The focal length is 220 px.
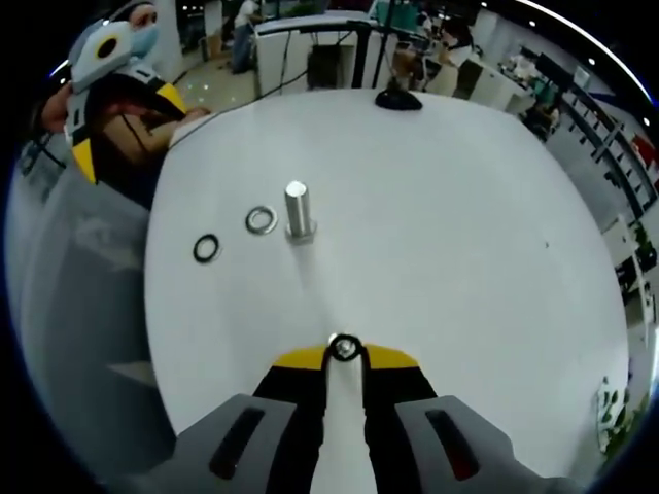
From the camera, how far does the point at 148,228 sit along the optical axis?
0.702 feet

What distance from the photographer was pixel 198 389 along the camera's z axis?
0.14 m

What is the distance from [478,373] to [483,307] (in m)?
0.07

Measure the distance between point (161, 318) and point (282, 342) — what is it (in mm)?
140

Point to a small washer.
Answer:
(345,349)

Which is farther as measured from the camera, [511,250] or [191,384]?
[511,250]

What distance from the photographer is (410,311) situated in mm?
195

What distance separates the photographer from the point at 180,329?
168 millimetres

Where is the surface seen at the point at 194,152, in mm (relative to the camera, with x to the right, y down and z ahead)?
(-236, -164, 279)

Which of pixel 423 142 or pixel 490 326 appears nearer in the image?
pixel 490 326

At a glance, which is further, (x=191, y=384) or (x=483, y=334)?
(x=483, y=334)

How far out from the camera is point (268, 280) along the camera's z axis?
0.653 ft

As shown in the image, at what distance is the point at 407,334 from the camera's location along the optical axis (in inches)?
7.25

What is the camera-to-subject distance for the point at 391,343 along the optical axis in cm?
18.0

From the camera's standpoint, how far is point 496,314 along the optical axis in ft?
0.64

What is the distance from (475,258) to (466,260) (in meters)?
0.01

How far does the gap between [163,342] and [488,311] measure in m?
0.35

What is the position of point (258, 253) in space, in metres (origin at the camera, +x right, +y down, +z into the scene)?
(-0.078, 0.002, 0.210)
